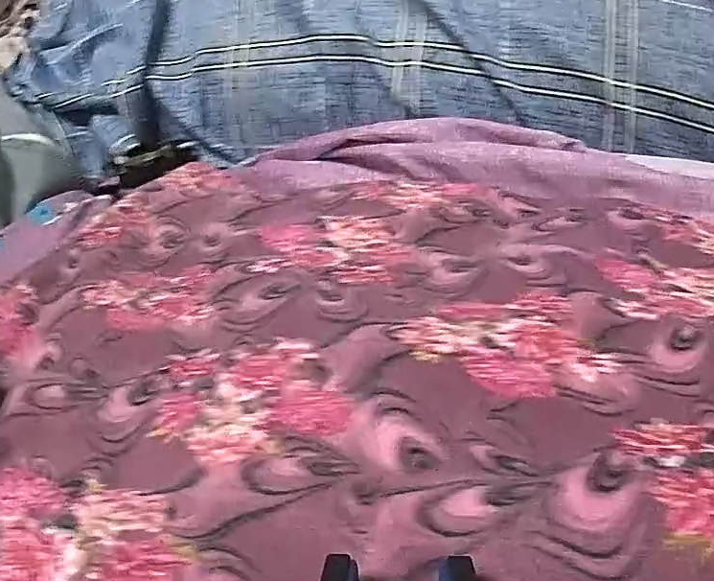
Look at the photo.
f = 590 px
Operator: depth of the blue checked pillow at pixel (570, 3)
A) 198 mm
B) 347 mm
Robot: B
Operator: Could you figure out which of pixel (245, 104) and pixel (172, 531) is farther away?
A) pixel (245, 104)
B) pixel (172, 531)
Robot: A
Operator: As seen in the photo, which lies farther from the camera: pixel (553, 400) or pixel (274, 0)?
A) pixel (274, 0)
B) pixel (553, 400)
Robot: A
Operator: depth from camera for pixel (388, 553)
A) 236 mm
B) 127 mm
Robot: B
